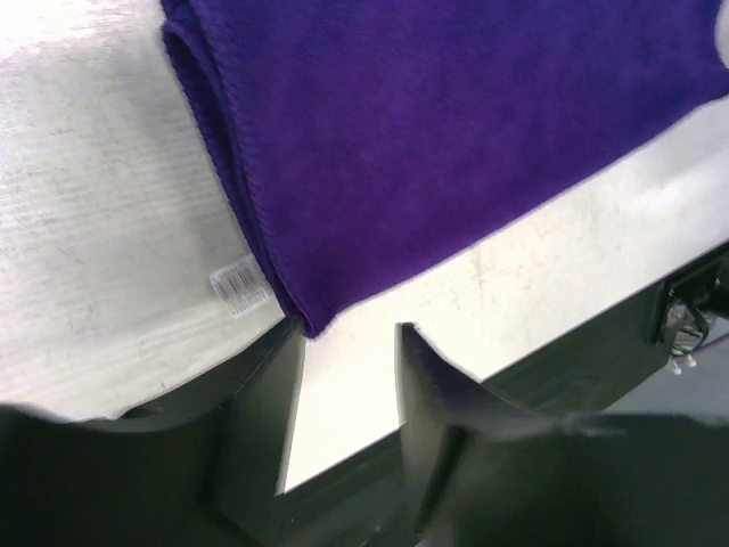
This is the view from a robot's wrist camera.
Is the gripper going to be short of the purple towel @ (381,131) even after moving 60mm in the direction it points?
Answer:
Yep
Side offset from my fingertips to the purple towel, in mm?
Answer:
11mm to the right
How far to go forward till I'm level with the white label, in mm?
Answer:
34mm
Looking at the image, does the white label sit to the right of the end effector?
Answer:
Nope
